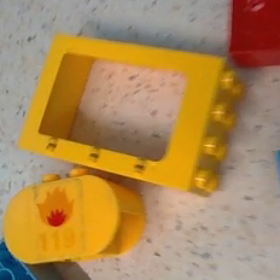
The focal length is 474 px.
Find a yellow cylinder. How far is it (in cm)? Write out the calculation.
Location: (71, 217)
Edges: (4, 226), (143, 209)
Apparent size = sqrt((143 - 4)**2 + (226 - 209)**2) = 140 px
Physical size ~ 6.9 cm
Depth = focal length * physical size / apparent size = 474 * 6.9 / 140 = 23.4 cm
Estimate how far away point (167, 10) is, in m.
0.269
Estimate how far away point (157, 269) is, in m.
0.238
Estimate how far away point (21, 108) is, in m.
0.284
